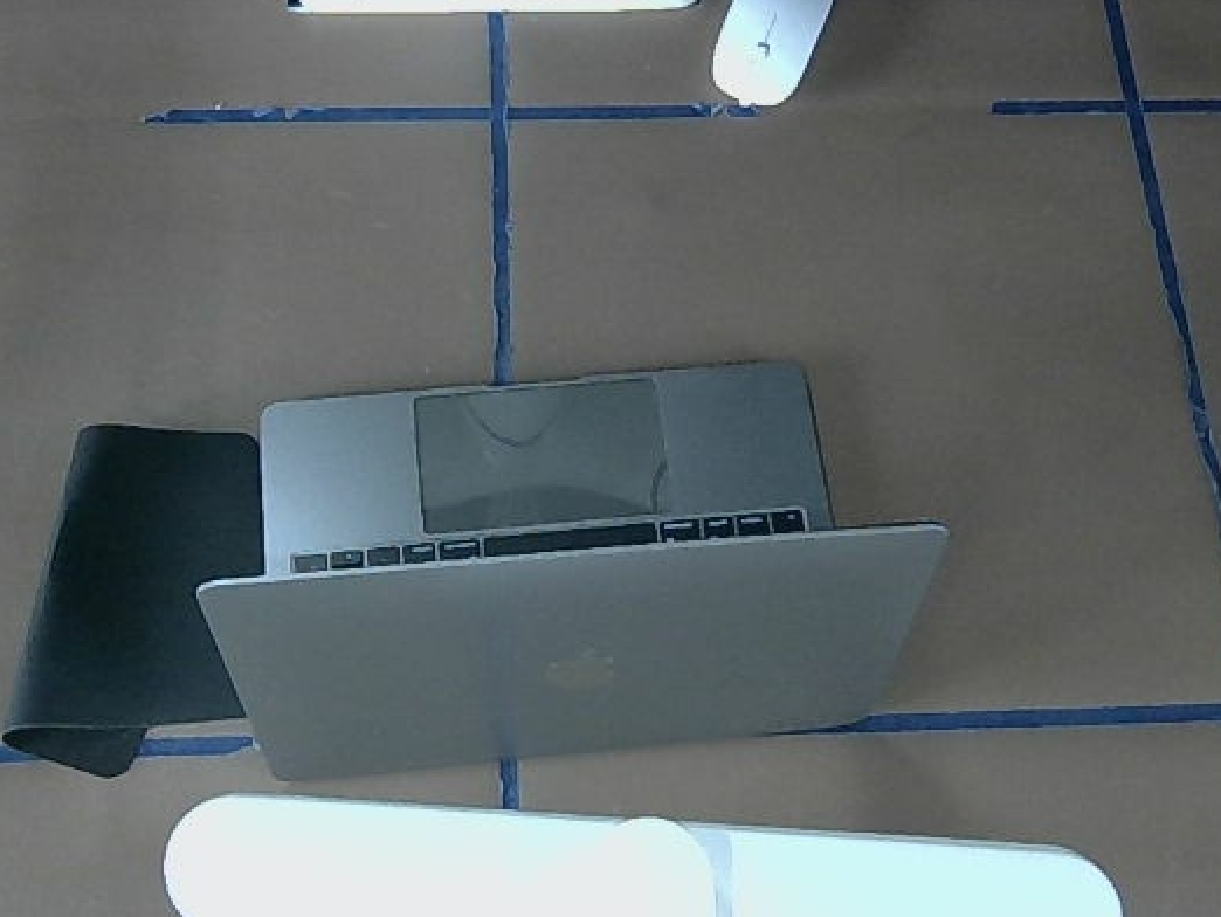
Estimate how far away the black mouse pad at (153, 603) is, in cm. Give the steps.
Actual size ≈ 19.8 cm
Opposite edges: (109, 780), (197, 426)
Size in the image = √((197 - 109)² + (780 - 426)²) = 365 px
Focal length ≈ 1610 px
Distance = focal length × actual size / size in the image = 1610 × 19.8 / 365 = 87.3 cm
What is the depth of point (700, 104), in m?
1.007
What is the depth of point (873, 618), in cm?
71.4
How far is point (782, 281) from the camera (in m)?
0.959
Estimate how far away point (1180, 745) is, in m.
0.847
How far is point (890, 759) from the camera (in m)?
0.841
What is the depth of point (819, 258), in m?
0.967
